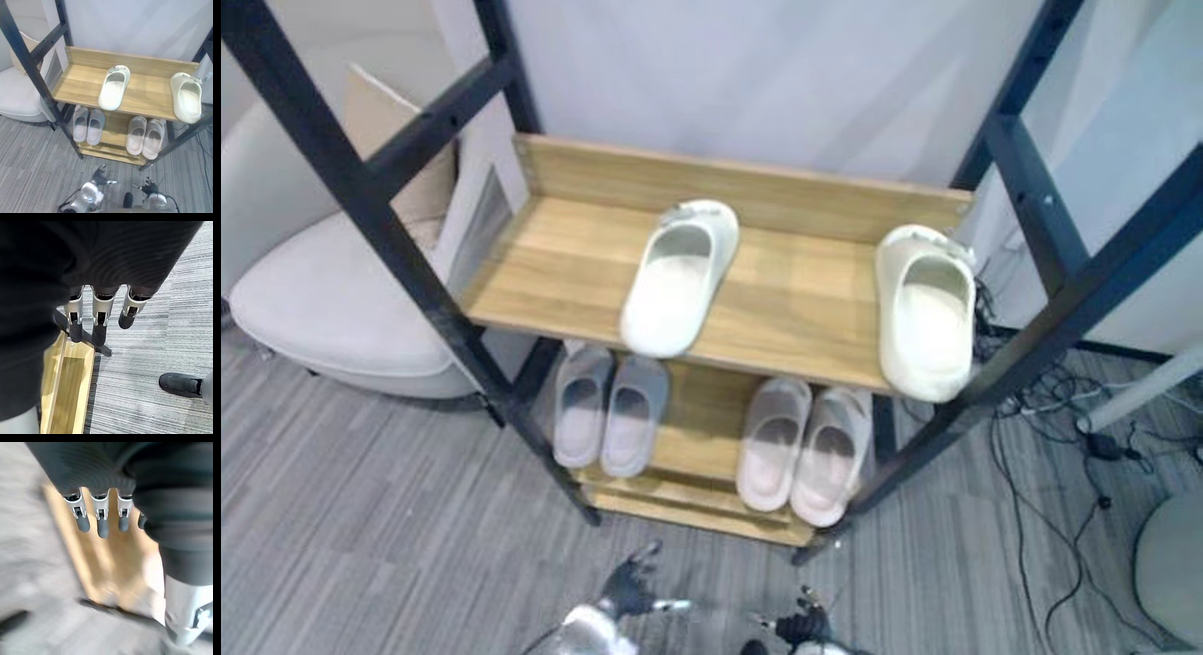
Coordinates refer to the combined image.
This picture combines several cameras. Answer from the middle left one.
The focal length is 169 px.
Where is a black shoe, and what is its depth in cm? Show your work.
Position in the image: (181, 384)
Edge pixels: (179, 395), (182, 374)
Size in the image = √((182 − 179)² + (395 − 374)²) = 21 px
Real size ≈ 6.4 cm
Depth = focal length × real size ÷ size in the image = 169 × 6.4 ÷ 21 = 51.5 cm
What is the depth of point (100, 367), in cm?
63.9
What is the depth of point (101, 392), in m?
0.616
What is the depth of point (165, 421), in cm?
50.6
